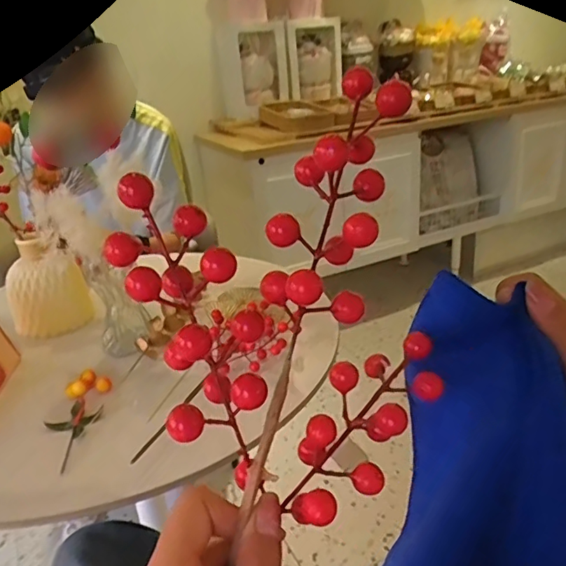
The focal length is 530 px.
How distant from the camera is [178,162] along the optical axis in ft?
4.426

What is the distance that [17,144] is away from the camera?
32.69 inches

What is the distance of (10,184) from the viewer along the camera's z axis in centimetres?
83.9

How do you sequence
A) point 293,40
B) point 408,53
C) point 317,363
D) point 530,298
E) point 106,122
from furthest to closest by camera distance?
1. point 408,53
2. point 293,40
3. point 317,363
4. point 106,122
5. point 530,298

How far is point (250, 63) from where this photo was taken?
6.979ft

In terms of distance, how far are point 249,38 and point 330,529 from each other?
1795mm

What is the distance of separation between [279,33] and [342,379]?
2.186 metres

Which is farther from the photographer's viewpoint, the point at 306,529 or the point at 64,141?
the point at 306,529

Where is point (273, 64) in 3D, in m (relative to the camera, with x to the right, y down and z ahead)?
(-0.038, -0.887, 2.152)

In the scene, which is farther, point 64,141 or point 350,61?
point 350,61

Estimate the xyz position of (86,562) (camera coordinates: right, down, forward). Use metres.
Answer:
(-0.196, 0.279, 0.530)

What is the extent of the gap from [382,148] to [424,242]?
52.5 cm

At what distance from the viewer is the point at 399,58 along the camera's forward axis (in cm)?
250.1

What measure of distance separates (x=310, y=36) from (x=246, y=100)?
437 mm

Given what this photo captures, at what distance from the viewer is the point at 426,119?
2328 mm

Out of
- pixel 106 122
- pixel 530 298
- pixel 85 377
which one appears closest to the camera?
pixel 530 298

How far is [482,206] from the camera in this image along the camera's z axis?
2341 millimetres

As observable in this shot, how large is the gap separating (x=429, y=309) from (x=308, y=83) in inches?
82.88

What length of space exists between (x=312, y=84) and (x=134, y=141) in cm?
115.0

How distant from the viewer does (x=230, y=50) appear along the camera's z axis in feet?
6.997

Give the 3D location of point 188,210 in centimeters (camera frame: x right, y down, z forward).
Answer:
(-3.9, -3.0, 21.6)

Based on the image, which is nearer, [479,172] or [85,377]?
[85,377]

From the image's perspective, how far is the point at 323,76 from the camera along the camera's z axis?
2.210m
